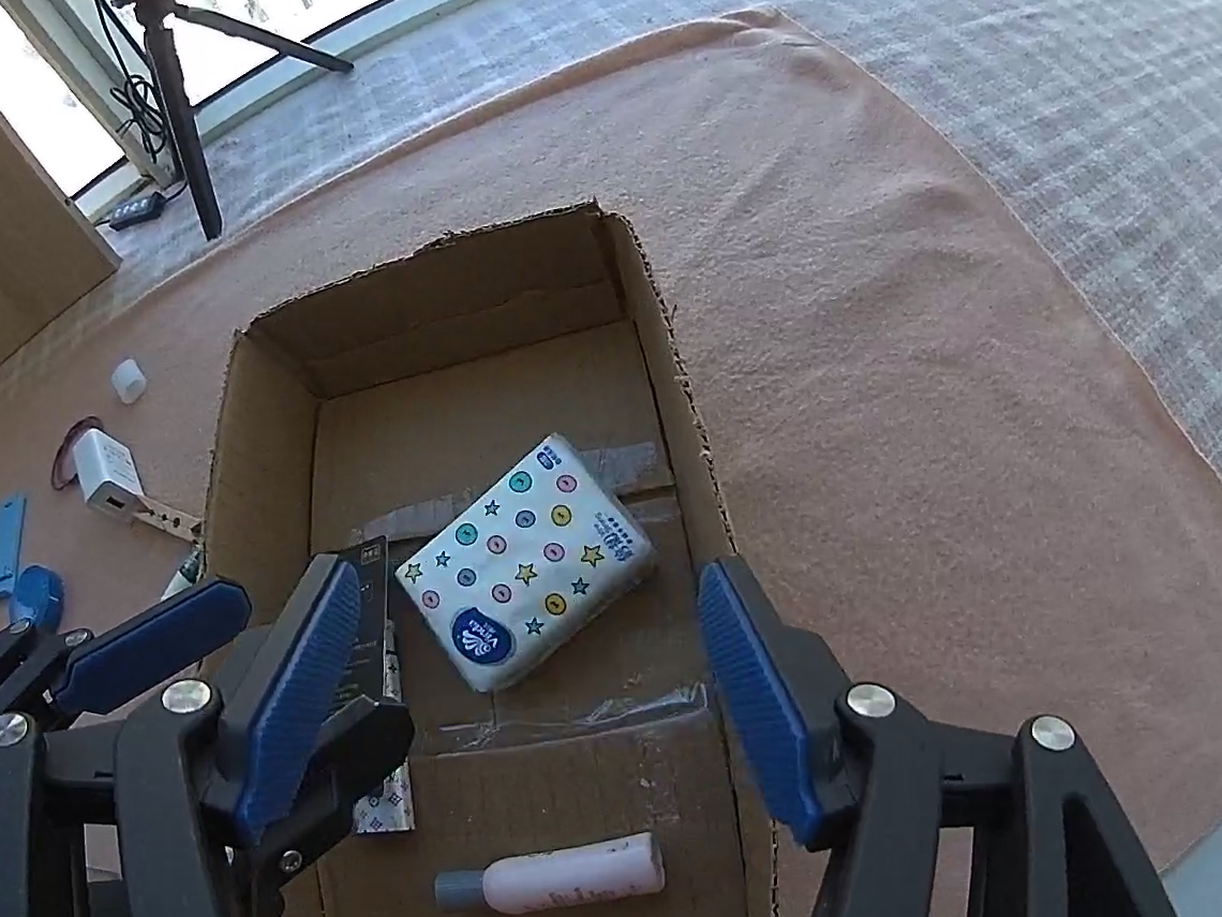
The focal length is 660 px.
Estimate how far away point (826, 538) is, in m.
0.213
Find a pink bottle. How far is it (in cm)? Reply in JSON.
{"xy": [554, 875], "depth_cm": 16.1}
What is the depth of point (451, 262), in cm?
25.3
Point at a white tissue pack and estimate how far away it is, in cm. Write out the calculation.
Location: (523, 564)
Opposite edges: (438, 639), (611, 494)
Size in the image = sqrt((611 - 438)**2 + (639 - 494)**2) = 226 px
Actual size ~ 7.5 cm
Depth = focal length * actual size / size in the image = 660 * 7.5 / 226 = 21.9 cm
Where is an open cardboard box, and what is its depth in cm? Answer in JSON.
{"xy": [267, 445], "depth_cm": 26.3}
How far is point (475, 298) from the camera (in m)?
0.268
